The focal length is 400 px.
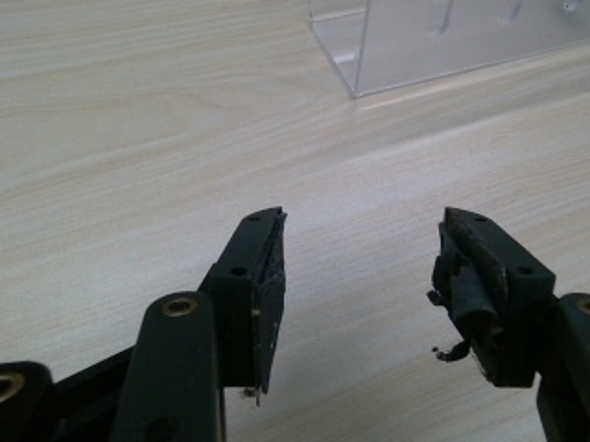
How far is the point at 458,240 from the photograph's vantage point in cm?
9.2

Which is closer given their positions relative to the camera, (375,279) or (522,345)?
(522,345)

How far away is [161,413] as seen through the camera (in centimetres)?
5.0

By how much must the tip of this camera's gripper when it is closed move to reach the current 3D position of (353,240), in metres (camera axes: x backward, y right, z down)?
(-0.047, 0.003, 0.001)

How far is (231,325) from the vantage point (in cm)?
7.6

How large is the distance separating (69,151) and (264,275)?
14.0 centimetres

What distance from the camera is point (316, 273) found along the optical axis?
0.151 m

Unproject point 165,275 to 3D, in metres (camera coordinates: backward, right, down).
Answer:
(-0.151, -0.047, 0.020)

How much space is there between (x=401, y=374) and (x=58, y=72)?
0.210m

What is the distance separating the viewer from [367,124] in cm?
18.9

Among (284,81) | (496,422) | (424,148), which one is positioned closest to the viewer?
(496,422)

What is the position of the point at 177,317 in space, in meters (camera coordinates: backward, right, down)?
(-0.069, -0.020, 0.016)

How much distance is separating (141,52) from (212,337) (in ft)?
0.640

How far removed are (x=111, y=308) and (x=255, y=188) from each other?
0.070 m

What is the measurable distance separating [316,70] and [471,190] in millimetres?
100

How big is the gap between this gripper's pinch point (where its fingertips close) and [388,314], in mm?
44

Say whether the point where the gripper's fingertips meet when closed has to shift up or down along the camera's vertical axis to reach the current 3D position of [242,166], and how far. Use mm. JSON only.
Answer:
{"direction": "up", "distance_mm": 30}

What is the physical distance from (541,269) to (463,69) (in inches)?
6.52

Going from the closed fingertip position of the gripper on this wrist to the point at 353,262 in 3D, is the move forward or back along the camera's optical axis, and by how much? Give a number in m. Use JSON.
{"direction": "forward", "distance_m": 0.042}

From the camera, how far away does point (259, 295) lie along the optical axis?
76 mm

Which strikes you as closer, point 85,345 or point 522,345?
point 522,345

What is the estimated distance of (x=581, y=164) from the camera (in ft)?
0.579

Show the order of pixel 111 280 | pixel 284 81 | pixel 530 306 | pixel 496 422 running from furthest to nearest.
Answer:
1. pixel 284 81
2. pixel 111 280
3. pixel 496 422
4. pixel 530 306

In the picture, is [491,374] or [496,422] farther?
[496,422]

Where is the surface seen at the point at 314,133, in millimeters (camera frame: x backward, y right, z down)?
(-186, 9, -41)

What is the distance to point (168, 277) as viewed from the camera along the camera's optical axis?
151mm

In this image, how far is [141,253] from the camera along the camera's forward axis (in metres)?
0.156
